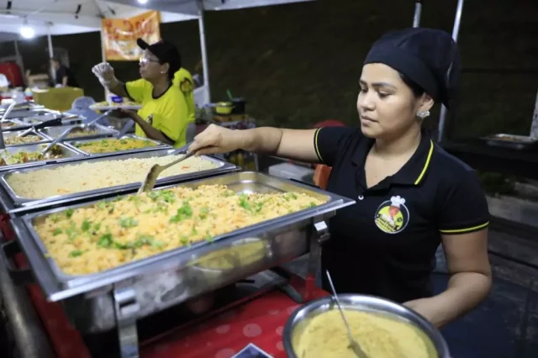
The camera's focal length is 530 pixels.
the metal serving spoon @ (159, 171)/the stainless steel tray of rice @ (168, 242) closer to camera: The stainless steel tray of rice.
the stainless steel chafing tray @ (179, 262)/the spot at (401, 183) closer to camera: The stainless steel chafing tray @ (179, 262).
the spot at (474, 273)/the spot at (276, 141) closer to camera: The spot at (474, 273).
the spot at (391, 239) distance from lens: 1019 mm.
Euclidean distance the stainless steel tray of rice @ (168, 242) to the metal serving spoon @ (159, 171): 314 mm.
